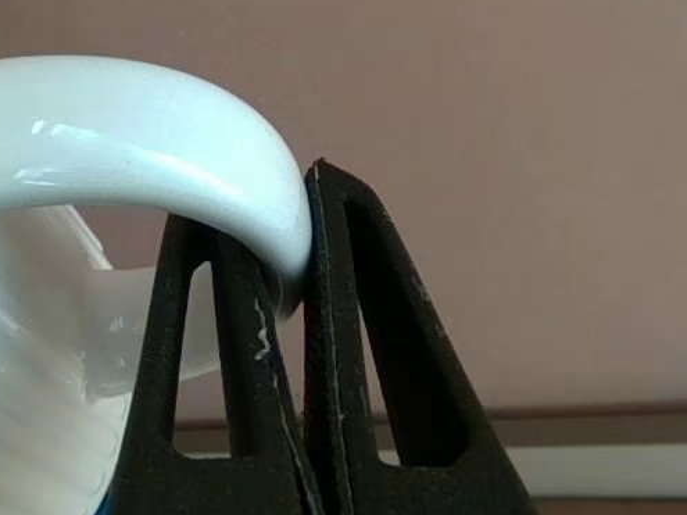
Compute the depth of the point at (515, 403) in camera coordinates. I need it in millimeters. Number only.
529
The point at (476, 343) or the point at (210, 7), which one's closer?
point at (210, 7)
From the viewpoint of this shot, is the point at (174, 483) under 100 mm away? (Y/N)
Y
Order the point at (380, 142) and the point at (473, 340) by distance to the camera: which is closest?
point at (380, 142)
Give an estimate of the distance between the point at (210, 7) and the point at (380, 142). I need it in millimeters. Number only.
93
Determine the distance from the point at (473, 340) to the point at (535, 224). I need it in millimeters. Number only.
95
